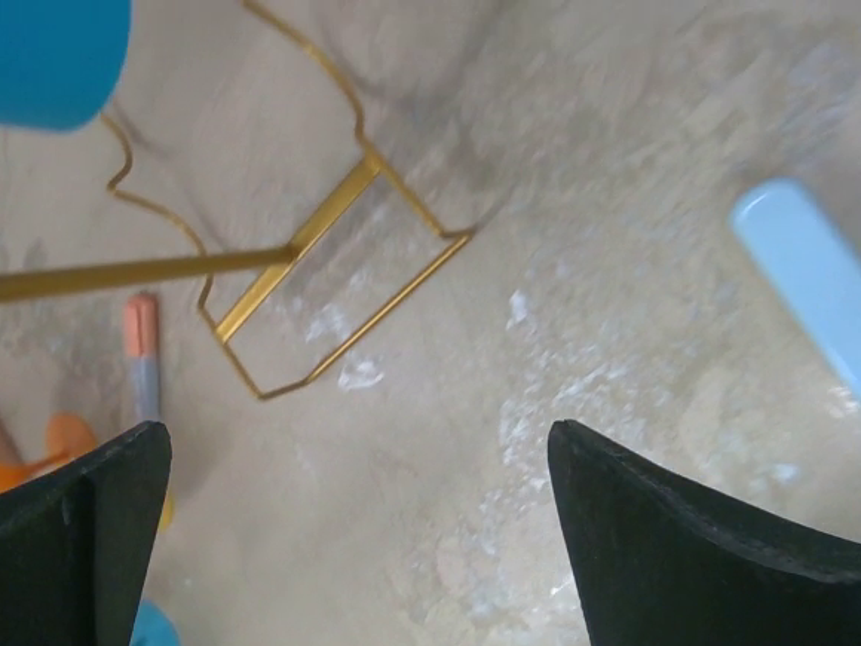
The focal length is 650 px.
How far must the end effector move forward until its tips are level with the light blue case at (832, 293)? 92 mm or so.
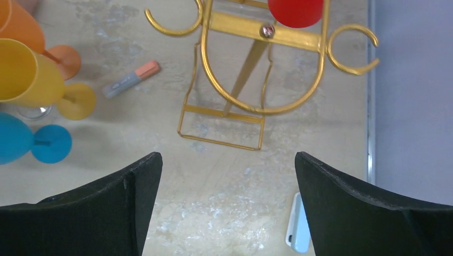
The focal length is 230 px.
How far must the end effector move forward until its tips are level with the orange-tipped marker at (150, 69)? 300 mm or so.
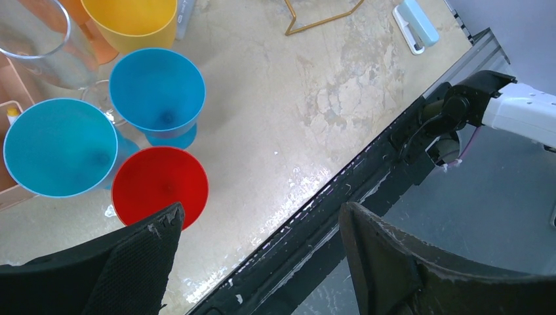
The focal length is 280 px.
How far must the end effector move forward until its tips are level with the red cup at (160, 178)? 134 mm or so.
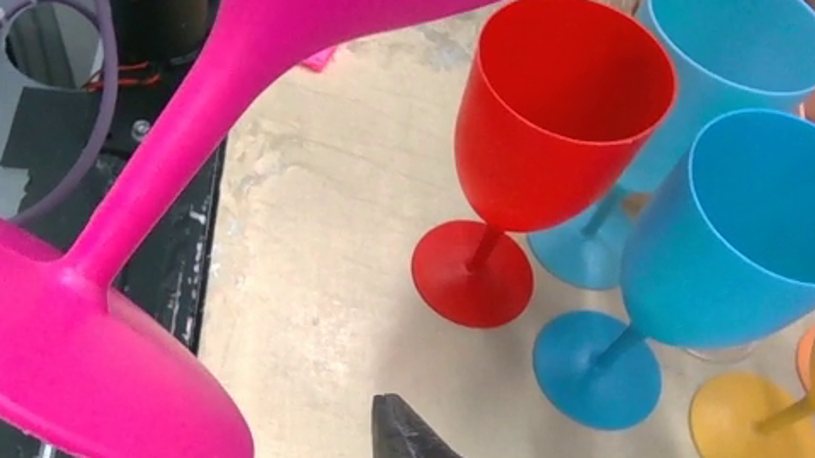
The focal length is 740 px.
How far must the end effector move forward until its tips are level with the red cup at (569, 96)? 223 mm or so.
